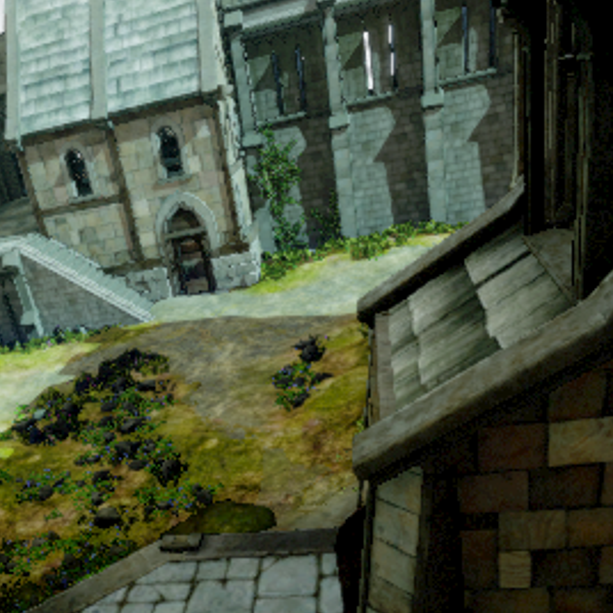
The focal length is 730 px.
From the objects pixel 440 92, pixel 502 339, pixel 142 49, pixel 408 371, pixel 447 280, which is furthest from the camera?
pixel 440 92

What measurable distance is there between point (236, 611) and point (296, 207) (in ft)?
86.3

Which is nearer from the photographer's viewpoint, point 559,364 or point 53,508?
point 559,364

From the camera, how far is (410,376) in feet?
26.0

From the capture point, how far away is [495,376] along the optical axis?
20.4 ft

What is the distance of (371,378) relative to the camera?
10.7 m

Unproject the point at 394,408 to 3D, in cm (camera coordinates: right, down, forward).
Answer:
(84, 104, 747)

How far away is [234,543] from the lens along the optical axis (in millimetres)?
12063

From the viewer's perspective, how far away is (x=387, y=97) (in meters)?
34.0

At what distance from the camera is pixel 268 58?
33.8 m

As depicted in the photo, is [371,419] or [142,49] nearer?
[371,419]

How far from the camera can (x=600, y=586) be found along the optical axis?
22.5 ft

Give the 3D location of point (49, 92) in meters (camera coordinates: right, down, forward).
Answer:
(-10.47, -8.38, 30.62)

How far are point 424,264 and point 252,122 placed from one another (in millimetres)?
25386

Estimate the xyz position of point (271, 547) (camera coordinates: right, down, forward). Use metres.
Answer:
(-0.57, 4.02, 11.82)

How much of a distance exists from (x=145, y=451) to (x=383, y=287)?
33.3ft

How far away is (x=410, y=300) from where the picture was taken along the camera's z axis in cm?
1004

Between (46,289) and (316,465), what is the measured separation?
687 inches

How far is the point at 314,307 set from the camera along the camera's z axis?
27759 millimetres

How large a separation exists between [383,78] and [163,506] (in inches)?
925

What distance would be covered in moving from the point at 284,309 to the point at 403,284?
1807cm

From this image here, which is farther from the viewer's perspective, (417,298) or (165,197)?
(165,197)

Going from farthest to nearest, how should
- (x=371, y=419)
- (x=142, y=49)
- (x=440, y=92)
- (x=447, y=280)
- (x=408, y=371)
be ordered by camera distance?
(x=440, y=92) → (x=142, y=49) → (x=371, y=419) → (x=447, y=280) → (x=408, y=371)
